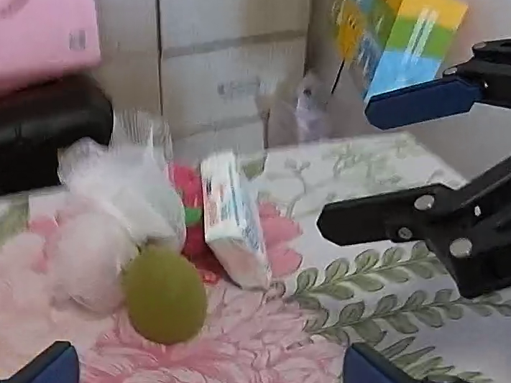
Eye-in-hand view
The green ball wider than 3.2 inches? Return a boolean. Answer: False
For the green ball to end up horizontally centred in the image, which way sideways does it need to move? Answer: right
